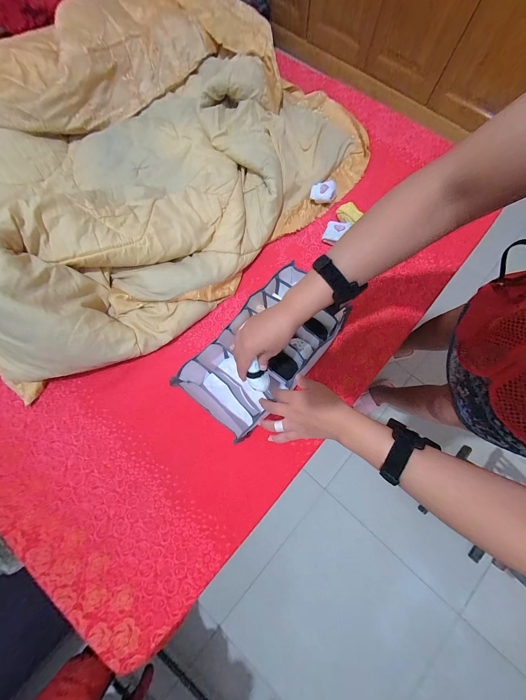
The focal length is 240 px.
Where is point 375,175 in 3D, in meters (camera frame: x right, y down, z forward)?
(0.334, -0.522, 0.706)

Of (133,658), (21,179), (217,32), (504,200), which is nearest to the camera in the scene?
(504,200)

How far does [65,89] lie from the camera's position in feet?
2.238

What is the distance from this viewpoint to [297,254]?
0.647m

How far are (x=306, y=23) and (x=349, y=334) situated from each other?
8.142 feet

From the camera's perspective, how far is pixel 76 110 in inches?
27.98

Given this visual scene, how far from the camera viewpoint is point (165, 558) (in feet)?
1.581

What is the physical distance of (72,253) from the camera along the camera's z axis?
0.497 meters

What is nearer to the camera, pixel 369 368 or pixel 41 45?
pixel 369 368

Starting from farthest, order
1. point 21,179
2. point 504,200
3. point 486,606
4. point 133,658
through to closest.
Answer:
1. point 486,606
2. point 21,179
3. point 133,658
4. point 504,200

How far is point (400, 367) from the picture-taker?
41.56 inches

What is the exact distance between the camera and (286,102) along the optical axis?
0.757 meters

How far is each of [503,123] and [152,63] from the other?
41.25 inches

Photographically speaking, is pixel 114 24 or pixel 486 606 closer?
pixel 114 24

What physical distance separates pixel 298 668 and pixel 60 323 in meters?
1.468

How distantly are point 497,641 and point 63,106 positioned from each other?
233.1cm

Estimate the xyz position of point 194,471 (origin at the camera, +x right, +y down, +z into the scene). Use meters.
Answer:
(-0.152, 0.270, 0.528)

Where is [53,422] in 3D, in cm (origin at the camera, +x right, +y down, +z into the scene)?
(-49.9, 17.4, 56.6)

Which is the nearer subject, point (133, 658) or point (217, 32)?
point (133, 658)

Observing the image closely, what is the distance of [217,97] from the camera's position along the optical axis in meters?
0.678

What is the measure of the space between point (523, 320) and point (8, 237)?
0.834 meters

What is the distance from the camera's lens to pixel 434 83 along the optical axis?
129.8 cm

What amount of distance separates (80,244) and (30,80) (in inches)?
27.17
